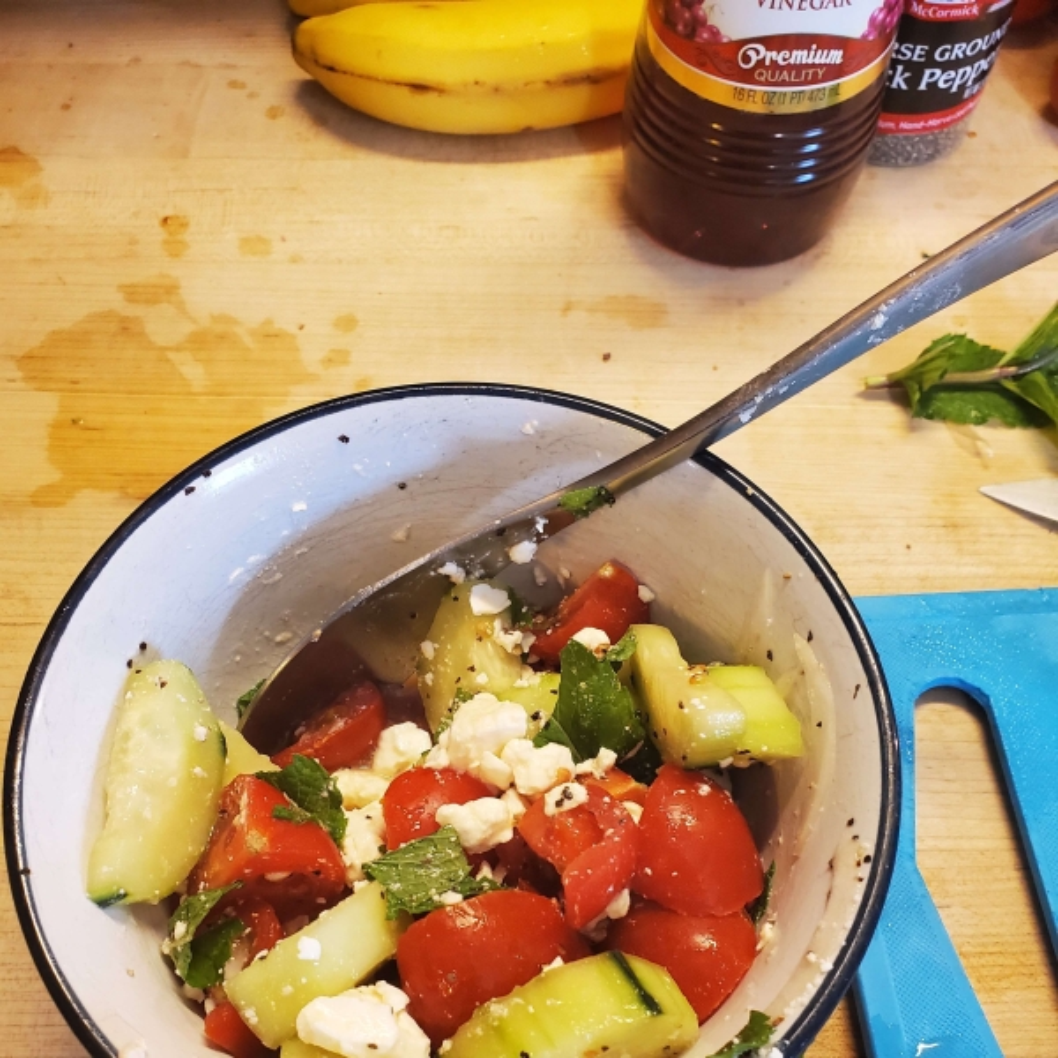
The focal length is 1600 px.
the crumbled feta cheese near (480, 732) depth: 26.6 cm.
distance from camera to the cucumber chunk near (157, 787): 25.5 cm.
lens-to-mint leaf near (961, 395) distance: 37.8 cm.
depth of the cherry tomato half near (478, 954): 24.2 cm.
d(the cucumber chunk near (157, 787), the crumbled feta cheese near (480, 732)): 5.3 cm.
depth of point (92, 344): 38.9 cm.
